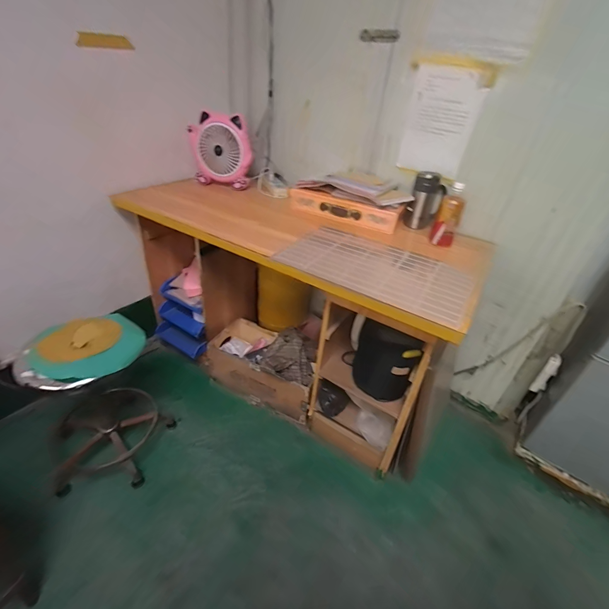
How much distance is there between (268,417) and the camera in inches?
49.23

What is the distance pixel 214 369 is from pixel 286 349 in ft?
0.99

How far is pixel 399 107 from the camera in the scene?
103.8 centimetres

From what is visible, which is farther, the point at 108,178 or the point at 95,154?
the point at 108,178

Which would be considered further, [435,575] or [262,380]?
[262,380]

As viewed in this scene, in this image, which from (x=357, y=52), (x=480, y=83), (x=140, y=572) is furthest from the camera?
(x=357, y=52)

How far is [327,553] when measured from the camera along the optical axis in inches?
36.27

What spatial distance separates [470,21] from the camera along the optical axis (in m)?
0.89

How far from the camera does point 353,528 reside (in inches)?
37.55

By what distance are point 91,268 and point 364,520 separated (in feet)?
3.80

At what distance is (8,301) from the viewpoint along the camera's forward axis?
3.040ft

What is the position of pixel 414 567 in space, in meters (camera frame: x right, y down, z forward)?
(0.297, 0.707, 0.878)

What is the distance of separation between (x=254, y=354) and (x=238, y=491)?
48.6cm

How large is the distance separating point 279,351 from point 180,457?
482 mm

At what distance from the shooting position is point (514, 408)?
1238 mm

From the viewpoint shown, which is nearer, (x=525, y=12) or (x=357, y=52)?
(x=525, y=12)

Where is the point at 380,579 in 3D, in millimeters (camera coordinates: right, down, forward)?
(200, 724, 859)

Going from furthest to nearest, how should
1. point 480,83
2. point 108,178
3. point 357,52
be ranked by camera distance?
point 108,178, point 357,52, point 480,83

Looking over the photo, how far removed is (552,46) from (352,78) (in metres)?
0.55

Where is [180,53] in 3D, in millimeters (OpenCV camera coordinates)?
(-449, -906, 1177)

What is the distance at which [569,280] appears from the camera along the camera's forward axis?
95.4 centimetres

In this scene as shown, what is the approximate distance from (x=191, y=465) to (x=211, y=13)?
1.64 m

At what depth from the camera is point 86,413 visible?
1.09m
